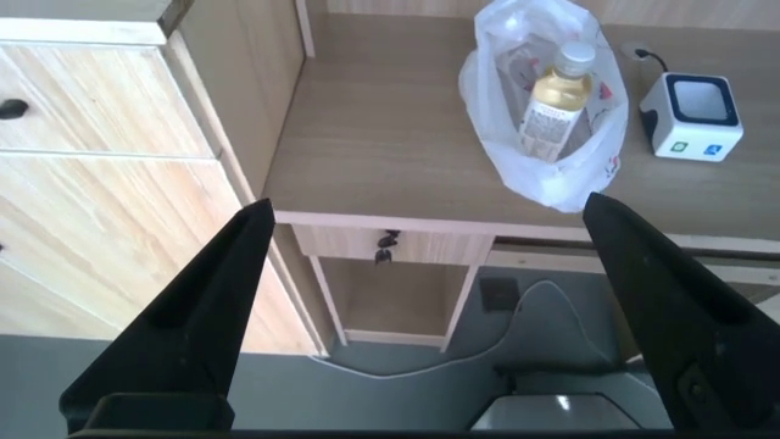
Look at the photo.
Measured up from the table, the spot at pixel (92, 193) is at 4 cm.
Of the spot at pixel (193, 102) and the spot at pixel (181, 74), the spot at pixel (193, 102) is lower.
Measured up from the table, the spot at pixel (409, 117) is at 0 cm.
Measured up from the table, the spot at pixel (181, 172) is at 9 cm.
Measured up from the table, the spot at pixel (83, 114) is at 17 cm.
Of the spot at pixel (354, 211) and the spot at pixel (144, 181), the spot at pixel (354, 211) is lower.
